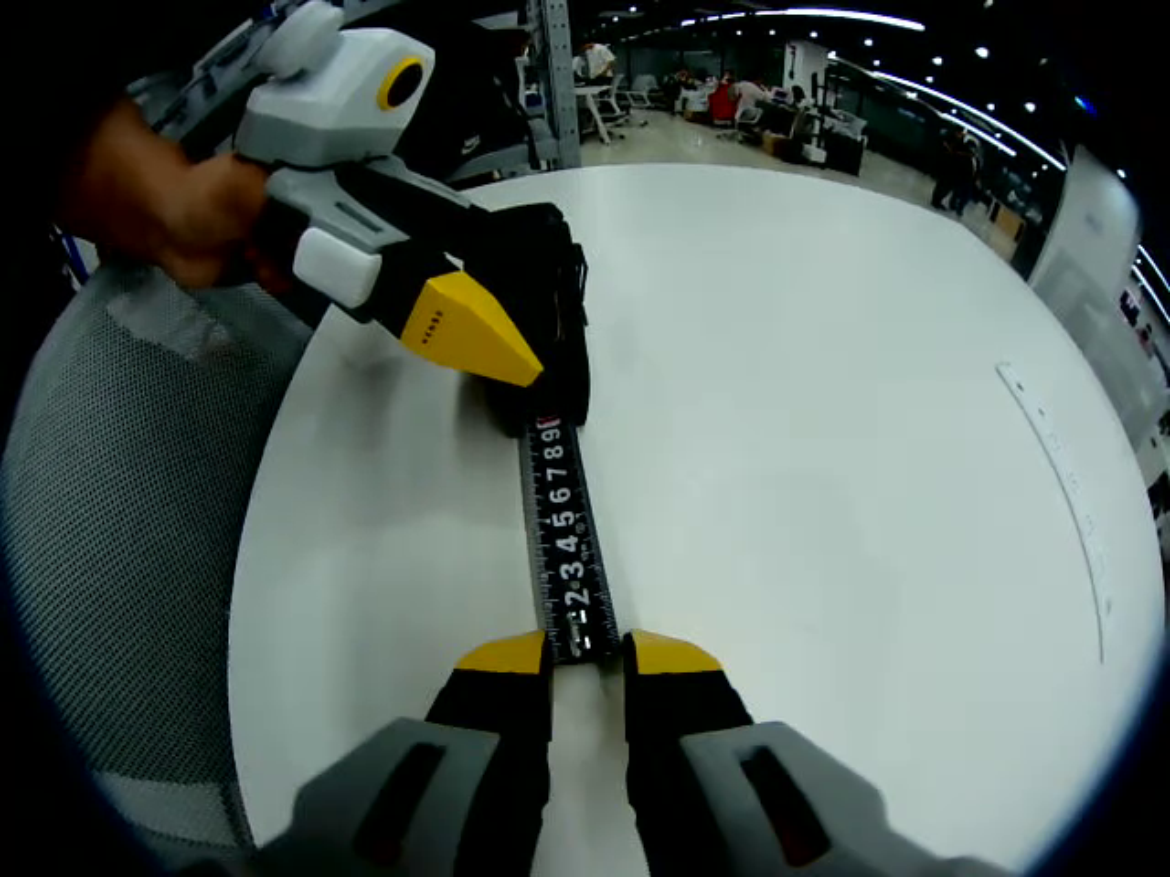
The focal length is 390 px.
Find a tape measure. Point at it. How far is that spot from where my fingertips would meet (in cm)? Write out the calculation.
Where the fingertips would meet: at (603, 629), depth ≈ 12.5 cm
Tape measure: at (571, 583), depth ≈ 12.5 cm
Ahead = object depth - fingertip depth = 12.5 - 12.5 = 0.0 cm
Right of the fingertips ≈ -1.1 cm
Down from the fingertips ≈ -1.8 cm
Straight-line distance = √(ahead² + right² + down²) = √(0.0² + (-1.1)² + (-1.8)²) = 2.1 cm
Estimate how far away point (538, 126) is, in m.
0.786
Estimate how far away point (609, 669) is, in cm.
11.8
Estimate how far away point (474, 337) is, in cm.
12.0
